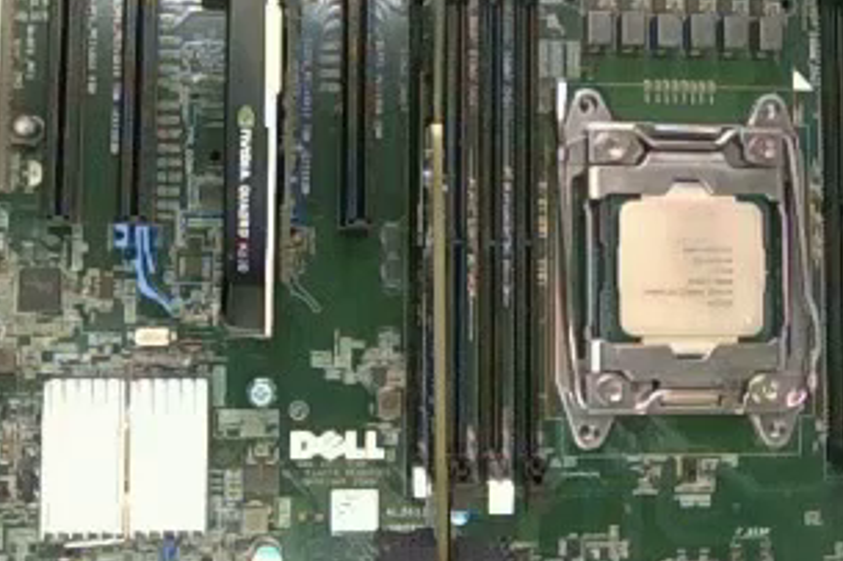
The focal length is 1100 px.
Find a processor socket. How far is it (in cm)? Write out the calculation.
Position in the image: (692, 269)
Edge pixels: (685, 125), (685, 410)
Apparent size = 410 − 125 = 285 px
Physical size ≈ 8.2 cm
Depth = focal length × physical size ÷ apparent size = 1100 × 8.2 ÷ 285 = 31.6 cm
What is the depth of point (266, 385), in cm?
30.4
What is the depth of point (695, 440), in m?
0.315
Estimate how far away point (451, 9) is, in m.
0.314
